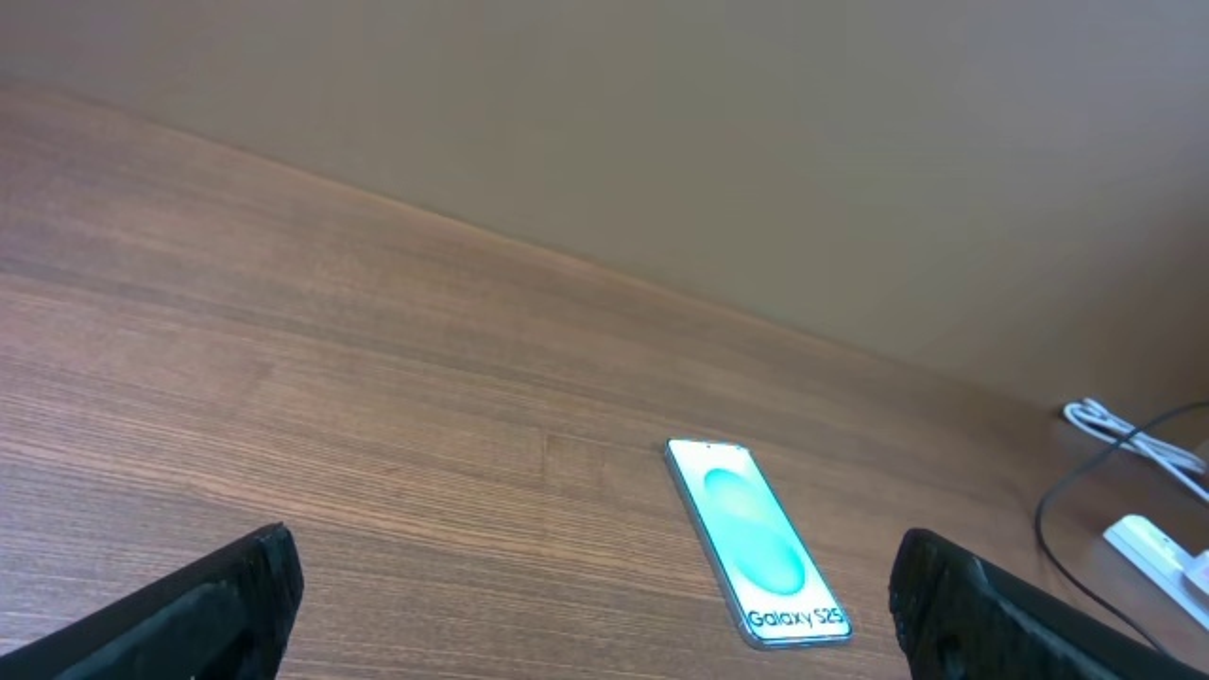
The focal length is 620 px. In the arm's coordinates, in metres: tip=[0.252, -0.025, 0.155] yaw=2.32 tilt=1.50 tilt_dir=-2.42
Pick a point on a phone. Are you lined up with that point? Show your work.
Phone: pixel (783, 603)
Going straight down, the gripper lands: below the picture
Gap right in the picture ≈ 0.168 m
Gap up in the picture ≈ 0.148 m
Picture right, in the arm's axes = (cos(yaw), sin(yaw)) = (cos(2.32), sin(2.32)) = (-0.681, 0.732)
Picture up, in the arm's axes = (-sin(yaw), cos(yaw)) = (-0.732, -0.681)
Move = gap right · picture right + gap up · picture up = 0.168 · (-0.681, 0.732) + 0.148 · (-0.732, -0.681) = (-0.223, 0.022) m
Goal = tip + move = (0.252, -0.025) + (-0.223, 0.022) = (0.029, -0.003) m
Length of the move = √((-0.223)² + 0.022²) = 0.224 m
Lined up (within 0.02 m)? 0.224 ≥ 0.02, so no
